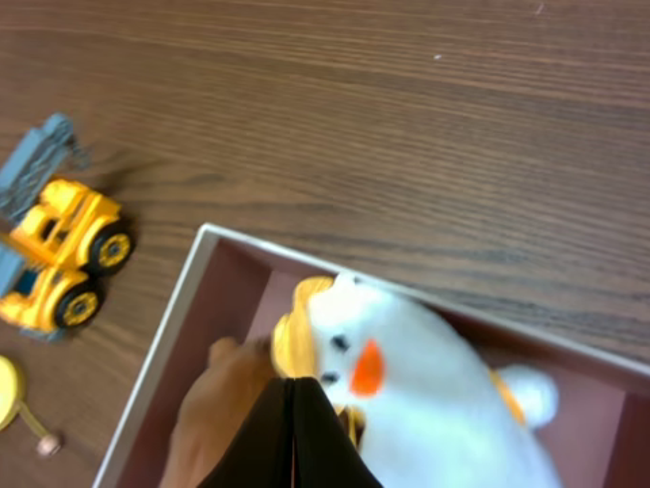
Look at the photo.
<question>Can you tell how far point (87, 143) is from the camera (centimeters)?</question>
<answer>In camera coordinates, point (87, 143) has a depth of 32.3 centimeters.</answer>
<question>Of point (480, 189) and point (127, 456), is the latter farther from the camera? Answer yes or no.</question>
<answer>No</answer>
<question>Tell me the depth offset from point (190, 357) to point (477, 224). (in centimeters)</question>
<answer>The additional distance from the camera to point (477, 224), beyond point (190, 357), is 5.2 centimeters.</answer>
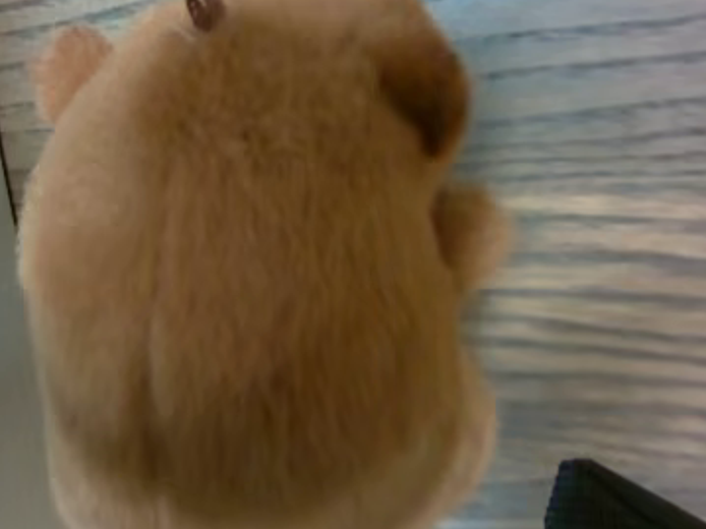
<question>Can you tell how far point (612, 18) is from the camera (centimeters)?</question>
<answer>In camera coordinates, point (612, 18) has a depth of 14.1 centimeters.</answer>
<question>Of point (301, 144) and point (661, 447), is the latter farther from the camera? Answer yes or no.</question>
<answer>Yes</answer>
